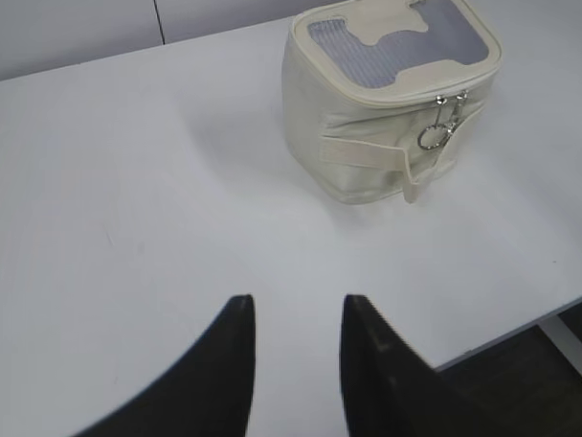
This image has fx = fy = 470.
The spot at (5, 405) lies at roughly 35.3 cm from the camera.
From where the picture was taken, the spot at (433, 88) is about 38.9 cm away.
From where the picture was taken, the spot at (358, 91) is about 37.9 cm away.
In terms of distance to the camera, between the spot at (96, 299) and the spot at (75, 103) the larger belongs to the spot at (75, 103).
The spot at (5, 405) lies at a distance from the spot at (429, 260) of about 36.0 cm.
